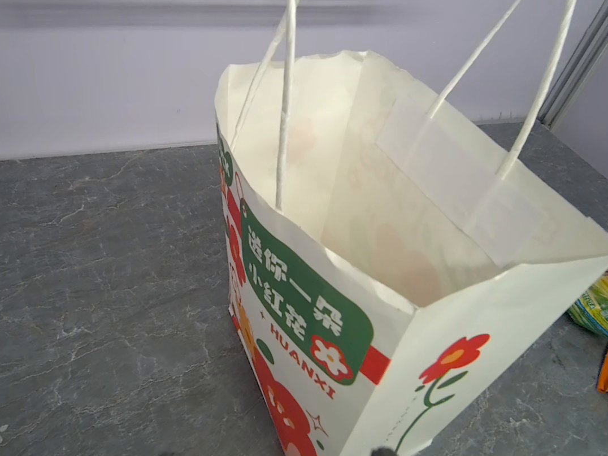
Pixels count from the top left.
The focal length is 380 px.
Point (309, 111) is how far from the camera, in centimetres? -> Estimated at 30.5 centimetres.
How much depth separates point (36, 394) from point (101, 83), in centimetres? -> By about 23.5 centimetres.
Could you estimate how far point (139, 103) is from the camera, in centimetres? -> Its depth is about 61.0 centimetres.
